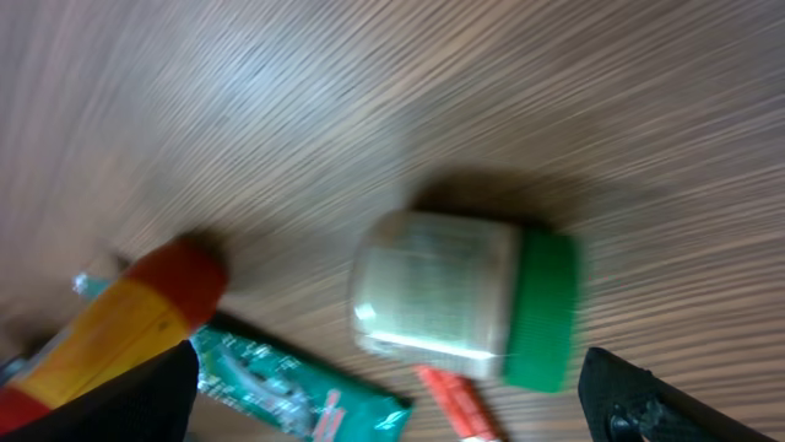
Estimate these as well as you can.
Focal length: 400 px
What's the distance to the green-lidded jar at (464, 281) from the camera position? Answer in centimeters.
15.4
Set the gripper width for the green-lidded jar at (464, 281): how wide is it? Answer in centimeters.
8.7
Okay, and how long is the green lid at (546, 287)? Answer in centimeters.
6.3
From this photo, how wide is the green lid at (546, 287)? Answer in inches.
0.9
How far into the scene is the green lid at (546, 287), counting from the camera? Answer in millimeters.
150
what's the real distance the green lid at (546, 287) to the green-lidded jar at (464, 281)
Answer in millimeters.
31
